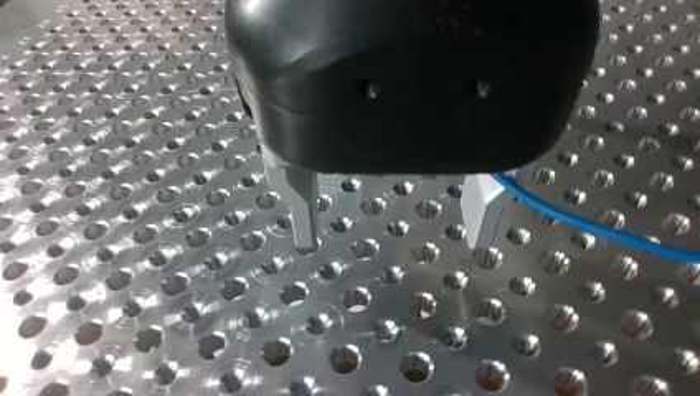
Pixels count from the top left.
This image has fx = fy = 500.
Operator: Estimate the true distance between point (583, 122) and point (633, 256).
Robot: roughly 6.8 centimetres
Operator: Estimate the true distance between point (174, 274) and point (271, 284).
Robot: roughly 3.5 centimetres
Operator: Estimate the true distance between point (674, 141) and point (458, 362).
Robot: roughly 12.8 centimetres
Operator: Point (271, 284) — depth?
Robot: 16.4 centimetres or so.
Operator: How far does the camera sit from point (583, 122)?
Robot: 20.5 centimetres.
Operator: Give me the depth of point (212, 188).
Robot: It's roughly 19.7 centimetres from the lens.
